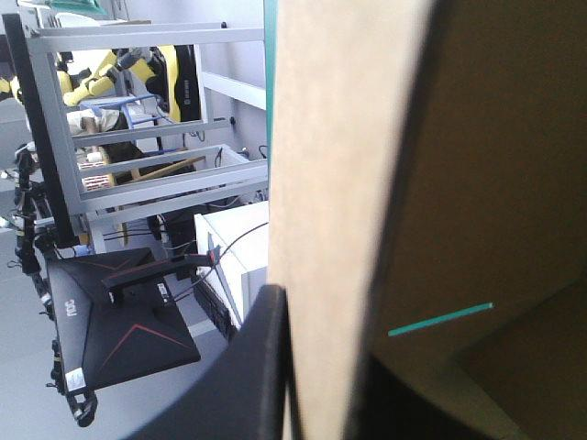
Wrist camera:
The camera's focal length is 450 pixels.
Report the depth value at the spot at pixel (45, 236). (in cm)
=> 235.6 cm.
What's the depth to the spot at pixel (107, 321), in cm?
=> 176.7 cm.
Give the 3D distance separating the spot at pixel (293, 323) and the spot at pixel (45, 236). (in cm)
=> 259.1 cm.
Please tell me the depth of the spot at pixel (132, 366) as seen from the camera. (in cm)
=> 154.1 cm.
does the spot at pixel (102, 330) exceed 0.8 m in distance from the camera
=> Yes.
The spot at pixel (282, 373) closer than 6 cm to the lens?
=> No.
